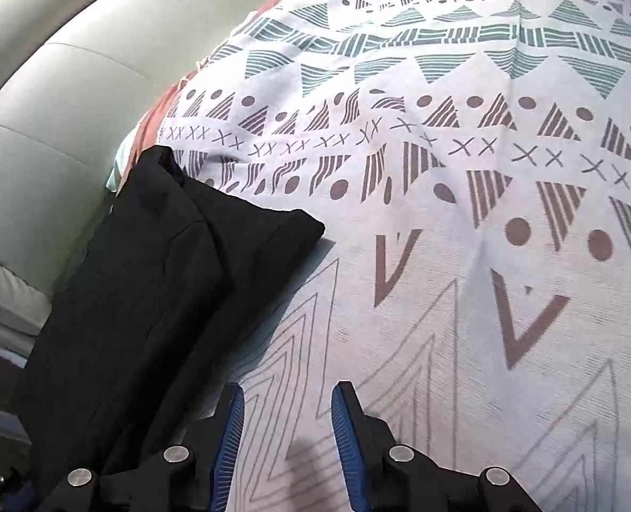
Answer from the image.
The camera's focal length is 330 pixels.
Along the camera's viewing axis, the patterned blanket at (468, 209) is 16 centimetres out.
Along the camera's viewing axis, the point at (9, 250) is 42 centimetres out.
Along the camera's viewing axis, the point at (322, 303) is 18 centimetres out.
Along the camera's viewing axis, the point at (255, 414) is 16 centimetres out.
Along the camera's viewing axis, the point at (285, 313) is 19 centimetres out.
